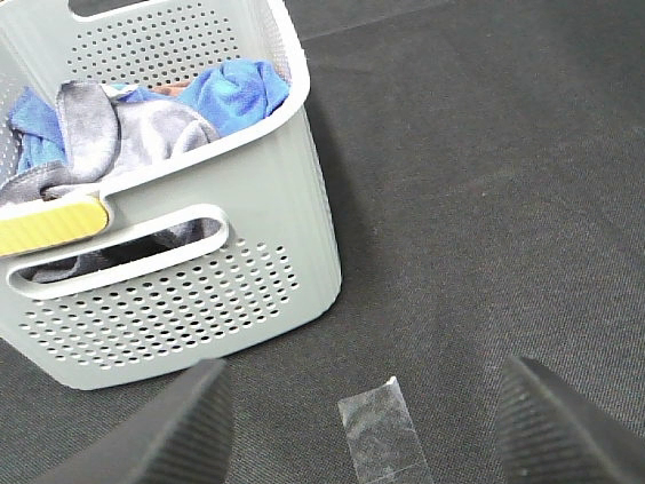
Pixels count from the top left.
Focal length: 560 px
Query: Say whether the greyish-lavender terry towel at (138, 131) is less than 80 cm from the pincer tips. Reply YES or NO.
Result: YES
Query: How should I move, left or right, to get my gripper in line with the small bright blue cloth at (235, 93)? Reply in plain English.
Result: Left, that's it.
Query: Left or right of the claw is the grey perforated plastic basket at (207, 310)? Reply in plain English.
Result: left
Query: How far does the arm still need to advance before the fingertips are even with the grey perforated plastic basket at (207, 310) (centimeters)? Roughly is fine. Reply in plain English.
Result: Roughly 24 cm ahead of the tips.
